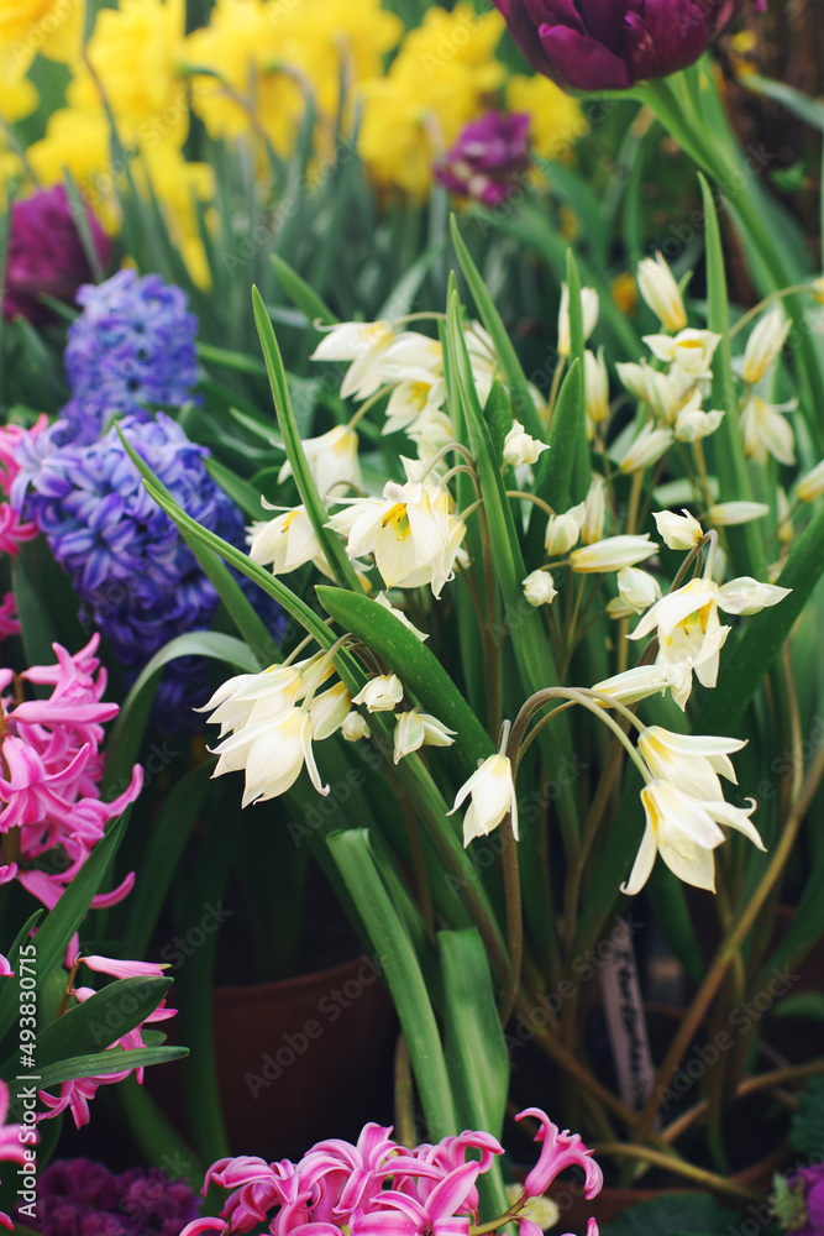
Give your best guess for how wide the cream colored flower at x=685, y=834 is. Roughly is fine.

about 0.04 m

When you look at this picture and think about how far things are from the camera, which would you say is nearer, the cream colored flower at x=685, y=834 or the curved flower stem at x=678, y=1168?

the cream colored flower

Checking: how far is the long green leaf at x=724, y=398 from the terracotta flower pot at x=298, y=1061? Roughly is fine.

about 0.32 m

